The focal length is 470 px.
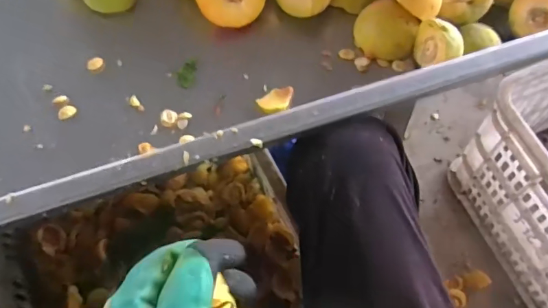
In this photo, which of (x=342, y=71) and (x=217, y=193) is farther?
(x=217, y=193)

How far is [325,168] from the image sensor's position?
1.257 feet

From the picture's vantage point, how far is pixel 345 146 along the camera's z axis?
38.0 cm

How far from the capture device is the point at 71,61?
0.498 meters

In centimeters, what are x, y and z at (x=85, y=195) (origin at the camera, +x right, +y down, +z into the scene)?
(-14.7, 3.2, 37.7)

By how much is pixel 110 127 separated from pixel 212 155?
0.463 feet

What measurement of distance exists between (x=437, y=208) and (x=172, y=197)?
45.8 centimetres

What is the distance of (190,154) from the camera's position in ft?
1.265

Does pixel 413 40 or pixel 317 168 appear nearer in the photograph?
pixel 317 168

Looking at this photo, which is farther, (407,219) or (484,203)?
(484,203)

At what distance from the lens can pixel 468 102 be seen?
0.890 metres

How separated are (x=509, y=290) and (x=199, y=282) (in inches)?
25.23

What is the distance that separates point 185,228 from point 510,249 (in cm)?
51.5

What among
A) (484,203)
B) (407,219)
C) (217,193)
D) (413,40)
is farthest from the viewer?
(484,203)

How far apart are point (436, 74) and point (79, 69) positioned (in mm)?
356

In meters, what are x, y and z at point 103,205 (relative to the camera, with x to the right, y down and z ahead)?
(-0.228, 0.069, 0.642)

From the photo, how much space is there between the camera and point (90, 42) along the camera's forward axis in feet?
1.658

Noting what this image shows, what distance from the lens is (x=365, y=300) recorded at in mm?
371

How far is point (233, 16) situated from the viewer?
0.480m

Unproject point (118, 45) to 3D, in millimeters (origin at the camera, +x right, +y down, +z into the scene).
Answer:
(-164, -116, 503)

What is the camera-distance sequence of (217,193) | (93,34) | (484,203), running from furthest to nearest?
1. (484,203)
2. (217,193)
3. (93,34)

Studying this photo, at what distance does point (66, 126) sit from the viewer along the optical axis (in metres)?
0.469

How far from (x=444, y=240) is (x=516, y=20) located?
0.450 meters
